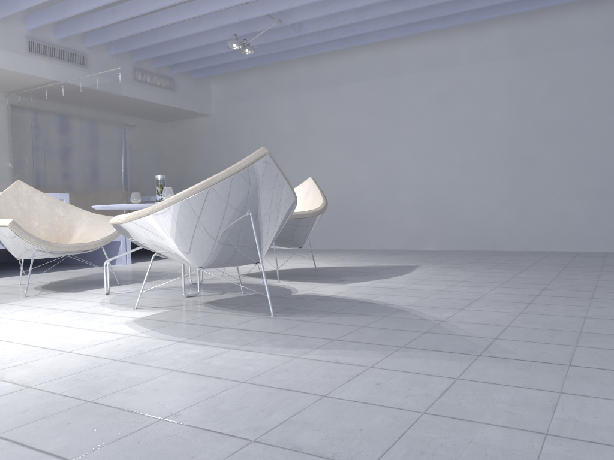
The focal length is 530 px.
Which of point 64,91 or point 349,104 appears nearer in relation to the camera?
point 64,91

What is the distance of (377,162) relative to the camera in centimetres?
669

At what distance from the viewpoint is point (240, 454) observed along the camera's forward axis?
3.27 ft

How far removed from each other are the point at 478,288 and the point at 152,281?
2236mm

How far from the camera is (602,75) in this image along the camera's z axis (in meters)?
5.40

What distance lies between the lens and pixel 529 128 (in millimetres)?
5775

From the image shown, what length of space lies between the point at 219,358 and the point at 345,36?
506 centimetres

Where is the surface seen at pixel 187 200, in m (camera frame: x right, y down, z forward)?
(-0.52, -0.13, 2.29)

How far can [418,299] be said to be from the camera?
273 cm

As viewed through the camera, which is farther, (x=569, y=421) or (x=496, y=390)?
(x=496, y=390)

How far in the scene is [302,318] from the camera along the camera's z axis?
231cm

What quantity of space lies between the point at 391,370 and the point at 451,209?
499 cm

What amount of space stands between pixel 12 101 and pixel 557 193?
251 inches

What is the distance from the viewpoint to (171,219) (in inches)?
91.6

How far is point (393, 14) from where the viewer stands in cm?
568

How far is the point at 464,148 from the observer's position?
613 cm

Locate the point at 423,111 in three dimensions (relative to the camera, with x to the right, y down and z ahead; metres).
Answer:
(1.39, -1.43, 6.37)

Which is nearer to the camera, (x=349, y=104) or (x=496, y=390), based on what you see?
(x=496, y=390)

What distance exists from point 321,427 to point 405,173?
563 centimetres

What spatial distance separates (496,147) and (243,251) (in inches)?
169

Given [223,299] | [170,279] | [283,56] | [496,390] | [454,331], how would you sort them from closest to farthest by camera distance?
[496,390]
[454,331]
[223,299]
[170,279]
[283,56]

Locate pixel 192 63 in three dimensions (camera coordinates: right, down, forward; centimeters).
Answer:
(-154, -224, 715)

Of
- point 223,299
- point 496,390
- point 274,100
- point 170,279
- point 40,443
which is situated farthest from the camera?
point 274,100
